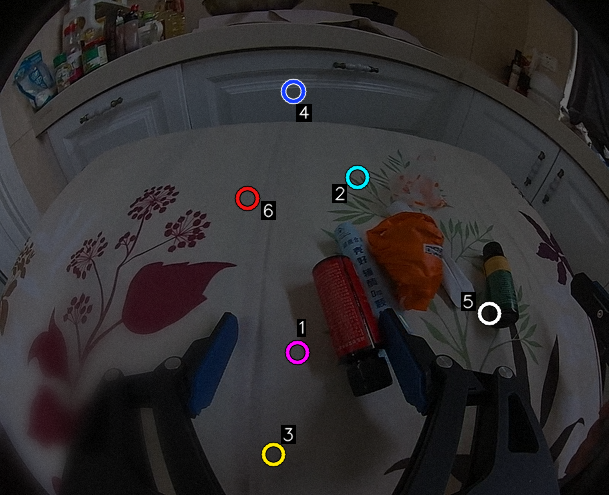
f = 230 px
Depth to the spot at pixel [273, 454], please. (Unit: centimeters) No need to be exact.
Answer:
8 cm
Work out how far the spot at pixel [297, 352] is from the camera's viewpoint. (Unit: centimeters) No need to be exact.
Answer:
11 cm
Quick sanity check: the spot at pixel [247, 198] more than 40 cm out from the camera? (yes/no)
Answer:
No
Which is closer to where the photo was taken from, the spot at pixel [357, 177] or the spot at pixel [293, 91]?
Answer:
The spot at pixel [357, 177]
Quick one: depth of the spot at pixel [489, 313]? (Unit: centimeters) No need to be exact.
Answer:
13 cm
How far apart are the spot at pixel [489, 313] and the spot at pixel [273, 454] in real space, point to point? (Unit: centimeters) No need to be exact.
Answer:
16 cm
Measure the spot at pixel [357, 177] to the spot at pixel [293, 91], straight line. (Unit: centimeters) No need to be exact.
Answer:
39 cm
